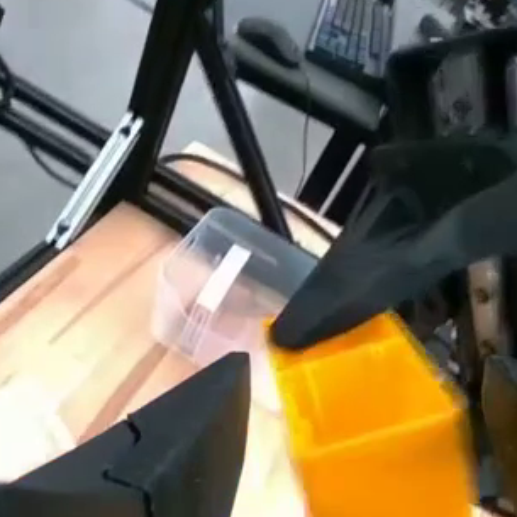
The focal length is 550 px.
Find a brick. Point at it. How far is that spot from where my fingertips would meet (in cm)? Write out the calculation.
Where the fingertips would meet: at (371, 376), depth ≈ 10.9 cm
Brick: at (380, 428), depth ≈ 10.1 cm
Forward = object depth − fingertip depth = 10.1 − 10.9 = -0.8 cm
Right of the fingertips ≈ 0.1 cm
Down from the fingertips ≈ 0.8 cm
Total distance = √(forward² + right² + down²) = √((-0.8)² + 0.1² + 0.8²) = 1.1 cm
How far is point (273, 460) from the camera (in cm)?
49.3
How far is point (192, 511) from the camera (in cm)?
7.3
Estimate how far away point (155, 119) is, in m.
0.56
